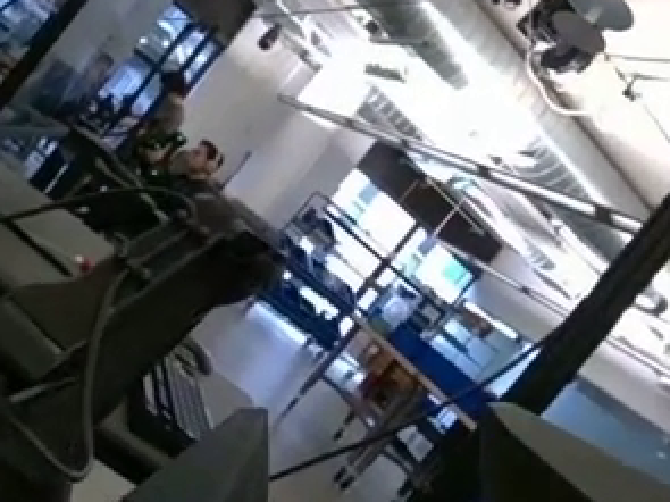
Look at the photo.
[request] Work out how far pixel (310, 314) is from the camera's viewpoint. A rough figure will do. Tell me briefly.
[reply] 5.2 metres.
[request] I'd like the distance from the camera to pixel (582, 121). A rough figure will do. Tell me briefly.
[reply] Close to 4.7 metres.
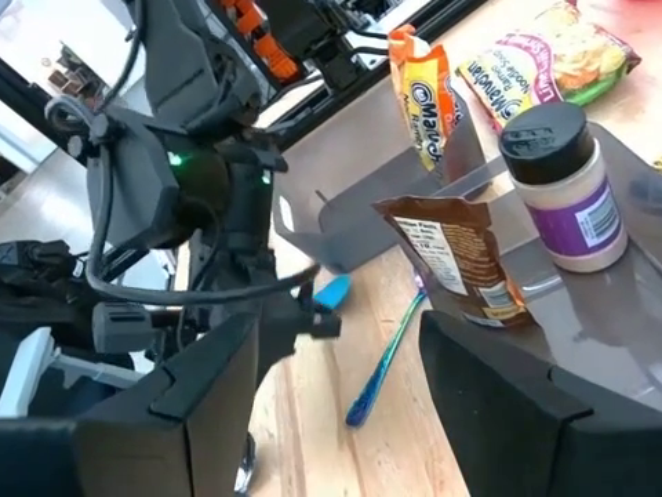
[request] Work out how far pixel (402, 258) is from the camera's viewpoint. A rough figure will do. Tell me briefly.
[reply] 0.4 metres.
[request] I'd like the distance from the camera to pixel (607, 101). A rough figure will do. Tell me briefly.
[reply] Close to 0.4 metres.
